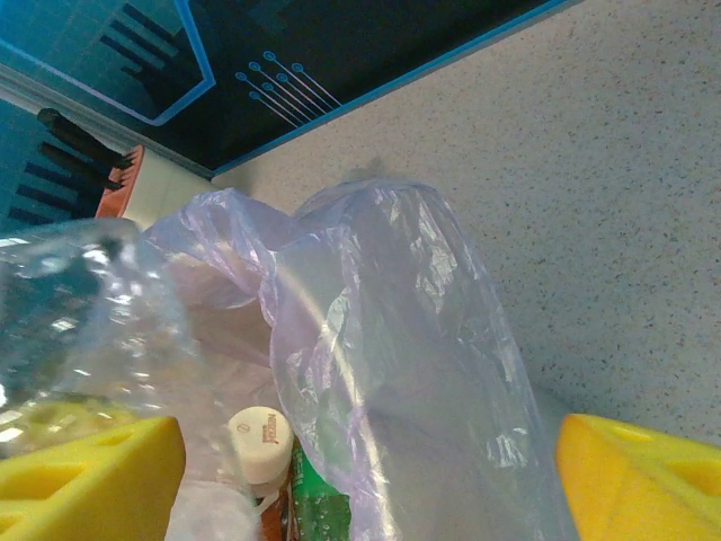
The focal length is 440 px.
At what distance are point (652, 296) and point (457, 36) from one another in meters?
0.406

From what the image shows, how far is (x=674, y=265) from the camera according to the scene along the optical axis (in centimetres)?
33.2

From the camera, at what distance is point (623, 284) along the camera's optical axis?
1.153 feet

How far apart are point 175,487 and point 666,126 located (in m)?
0.435

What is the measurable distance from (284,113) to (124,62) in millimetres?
258

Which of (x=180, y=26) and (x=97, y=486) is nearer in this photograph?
(x=97, y=486)

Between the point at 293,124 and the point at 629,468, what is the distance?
2.599 ft

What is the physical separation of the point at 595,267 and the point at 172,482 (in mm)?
369

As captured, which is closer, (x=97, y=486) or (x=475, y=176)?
(x=97, y=486)

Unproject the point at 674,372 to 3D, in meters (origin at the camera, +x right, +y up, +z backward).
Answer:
(0.223, -0.070, -0.312)

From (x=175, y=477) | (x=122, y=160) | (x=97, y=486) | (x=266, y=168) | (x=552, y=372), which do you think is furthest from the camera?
(x=266, y=168)

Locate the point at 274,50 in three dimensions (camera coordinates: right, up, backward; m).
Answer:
(-0.125, 0.321, -0.626)

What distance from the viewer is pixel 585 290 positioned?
14.57 inches

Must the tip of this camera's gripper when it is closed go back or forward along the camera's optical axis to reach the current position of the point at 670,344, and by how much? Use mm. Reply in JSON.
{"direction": "forward", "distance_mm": 226}

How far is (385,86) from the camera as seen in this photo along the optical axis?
64.1cm

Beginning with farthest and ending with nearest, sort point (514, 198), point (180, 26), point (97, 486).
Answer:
point (180, 26) → point (514, 198) → point (97, 486)

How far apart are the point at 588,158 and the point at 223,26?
19.71 inches

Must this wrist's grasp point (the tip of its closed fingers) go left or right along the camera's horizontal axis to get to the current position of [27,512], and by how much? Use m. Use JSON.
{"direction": "left", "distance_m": 0.045}

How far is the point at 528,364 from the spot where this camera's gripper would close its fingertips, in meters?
0.326

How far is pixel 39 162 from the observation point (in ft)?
2.550

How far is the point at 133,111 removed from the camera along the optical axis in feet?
2.661

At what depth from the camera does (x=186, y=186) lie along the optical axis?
27.57 inches

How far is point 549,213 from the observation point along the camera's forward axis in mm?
412

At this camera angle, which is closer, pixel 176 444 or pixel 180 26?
pixel 176 444

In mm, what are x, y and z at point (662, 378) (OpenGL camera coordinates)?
(218, -75, -316)

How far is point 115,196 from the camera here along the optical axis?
67.9 cm

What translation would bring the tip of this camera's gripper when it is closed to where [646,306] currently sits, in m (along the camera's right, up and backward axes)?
(0.217, 0.011, -0.243)
